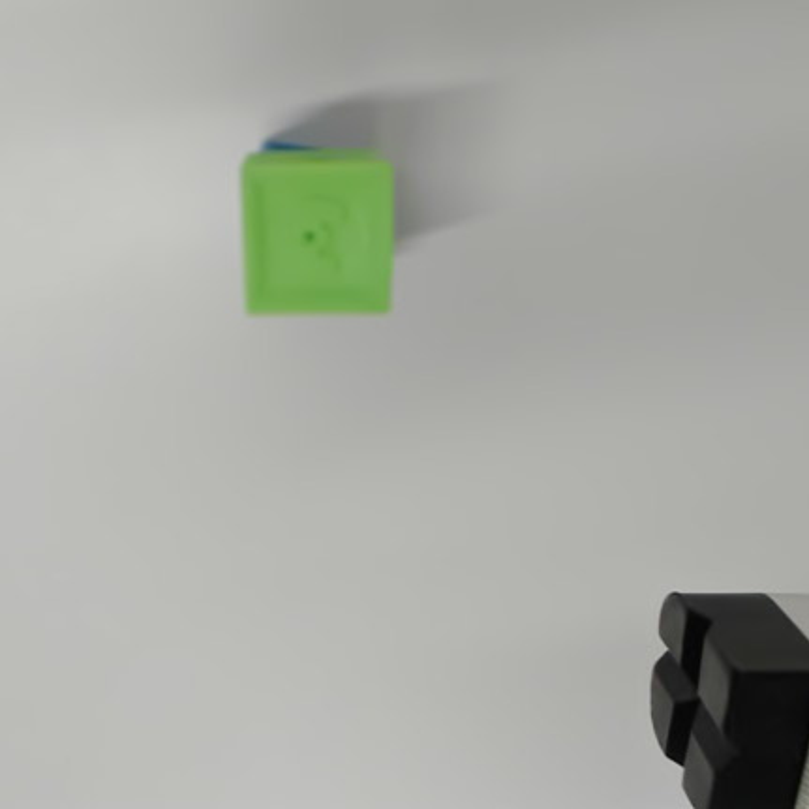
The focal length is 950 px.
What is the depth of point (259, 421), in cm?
47.7
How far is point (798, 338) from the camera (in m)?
0.458
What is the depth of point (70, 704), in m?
0.530
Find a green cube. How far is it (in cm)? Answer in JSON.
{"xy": [316, 203], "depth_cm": 34.4}
